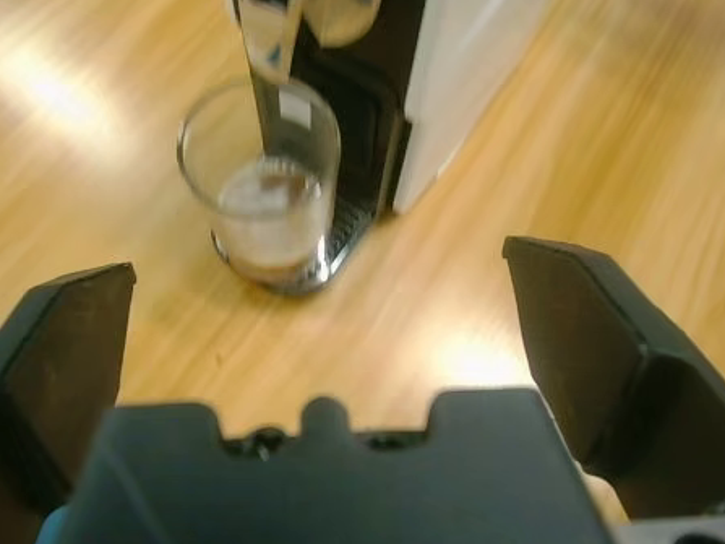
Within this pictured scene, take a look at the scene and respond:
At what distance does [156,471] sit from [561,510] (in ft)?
0.133

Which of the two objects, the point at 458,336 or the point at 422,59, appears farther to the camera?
the point at 458,336

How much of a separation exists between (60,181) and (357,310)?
22.3cm

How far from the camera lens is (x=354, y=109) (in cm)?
23.0

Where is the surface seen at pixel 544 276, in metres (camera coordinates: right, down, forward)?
(0.039, 0.001, 0.108)

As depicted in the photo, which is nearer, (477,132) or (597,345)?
(597,345)

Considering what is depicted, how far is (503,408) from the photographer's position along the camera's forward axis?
5.6cm

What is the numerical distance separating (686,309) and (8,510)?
0.356 meters

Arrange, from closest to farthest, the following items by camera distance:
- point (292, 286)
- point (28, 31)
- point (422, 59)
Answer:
1. point (422, 59)
2. point (292, 286)
3. point (28, 31)

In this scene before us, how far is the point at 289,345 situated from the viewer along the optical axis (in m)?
0.286

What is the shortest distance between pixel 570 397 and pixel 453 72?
0.564 ft

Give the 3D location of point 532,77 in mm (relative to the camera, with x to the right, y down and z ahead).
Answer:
(127, -146, 383)

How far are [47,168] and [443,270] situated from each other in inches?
11.01

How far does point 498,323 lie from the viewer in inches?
11.93

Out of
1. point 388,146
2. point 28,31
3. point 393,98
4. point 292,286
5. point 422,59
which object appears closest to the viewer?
point 422,59

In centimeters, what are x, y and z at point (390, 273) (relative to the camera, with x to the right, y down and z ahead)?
(1.7, 0.1, 31.1)

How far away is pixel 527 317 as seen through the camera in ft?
0.376

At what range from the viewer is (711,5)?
429 millimetres

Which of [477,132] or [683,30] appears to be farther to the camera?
[683,30]

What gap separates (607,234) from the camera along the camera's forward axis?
33.4 centimetres

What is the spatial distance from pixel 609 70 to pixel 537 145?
9.5cm

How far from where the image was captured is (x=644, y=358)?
0.251ft

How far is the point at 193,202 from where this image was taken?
31.9 cm
